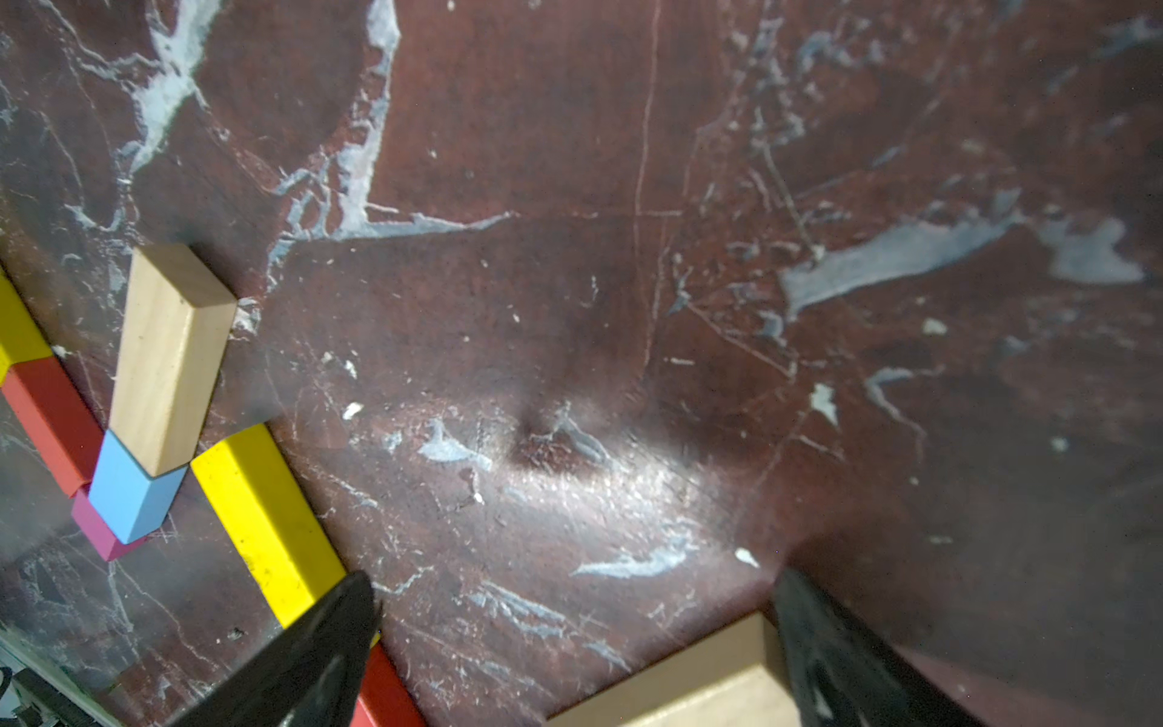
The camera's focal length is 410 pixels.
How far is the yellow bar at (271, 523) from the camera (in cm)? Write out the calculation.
Real size: about 3.1 cm
Edge pixels: (235, 544), (307, 504)
Size in the image = sqrt((307 - 235)^2 + (544 - 504)^2) = 82 px
Distance from the camera = focal length * real size / size in the image = 410 * 3.1 / 82 = 15.5 cm
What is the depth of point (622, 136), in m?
0.085
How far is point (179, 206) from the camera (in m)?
0.141
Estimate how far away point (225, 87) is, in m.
0.120
